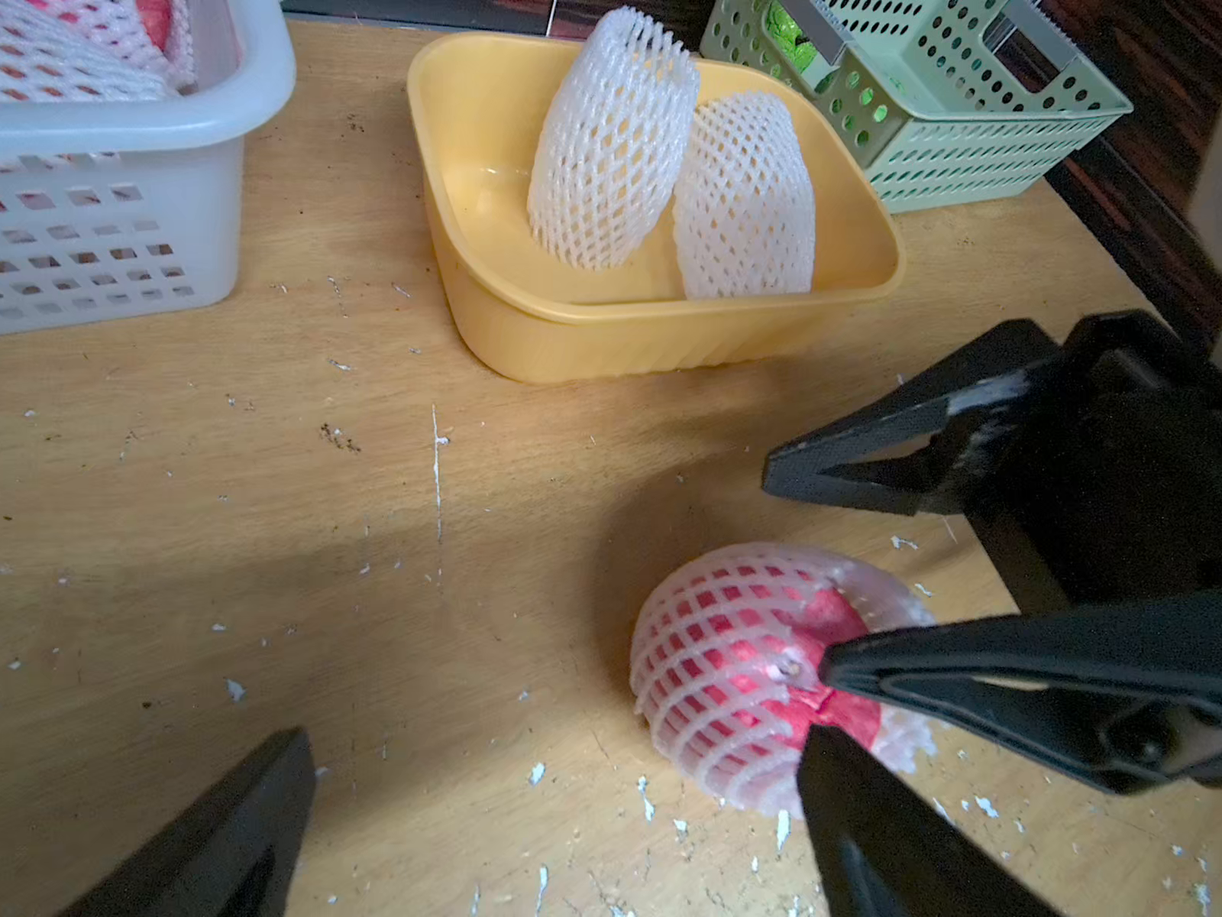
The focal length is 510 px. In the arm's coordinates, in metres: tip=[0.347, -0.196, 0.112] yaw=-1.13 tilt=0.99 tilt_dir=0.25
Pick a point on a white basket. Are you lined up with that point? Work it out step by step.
White basket: at (52, 215)
Where the gripper would land if it went straight down: (466, 758)
Gap right in the picture ≈ -0.139 m
Gap up in the picture ≈ 0.127 m
Picture right, in the arm's axes = (cos(yaw), sin(yaw)) = (cos(-1.13), sin(-1.13)) = (0.427, -0.904)
Picture up, in the arm's axes = (-sin(yaw), cos(yaw)) = (0.904, 0.427)
Move = gap right · picture right + gap up · picture up = -0.139 · (0.427, -0.904) + 0.127 · (0.904, 0.427) = (0.055, 0.180) m
New position = tip + move = (0.347, -0.196) + (0.055, 0.180) = (0.402, -0.016) m
Length of the move = √(0.055² + 0.180²) = 0.188 m
Lined up (within 0.02 m)? 0.188 ≥ 0.02, so no
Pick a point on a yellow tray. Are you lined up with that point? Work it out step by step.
Yellow tray: at (556, 322)
Where the gripper would land if it went straight down: (466, 758)
Gap right in the picture ≈ 0.015 m
Gap up in the picture ≈ 0.137 m
Picture right, in the arm's axes = (cos(yaw), sin(yaw)) = (cos(-1.13), sin(-1.13)) = (0.427, -0.904)
Picture up, in the arm's axes = (-sin(yaw), cos(yaw)) = (0.904, 0.427)
Move = gap right · picture right + gap up · picture up = 0.015 · (0.427, -0.904) + 0.137 · (0.904, 0.427) = (0.130, 0.045) m
New position = tip + move = (0.347, -0.196) + (0.130, 0.045) = (0.477, -0.151) m
Length of the move = √(0.130² + 0.045²) = 0.138 m
Lined up (within 0.02 m)? 0.138 ≥ 0.02, so no
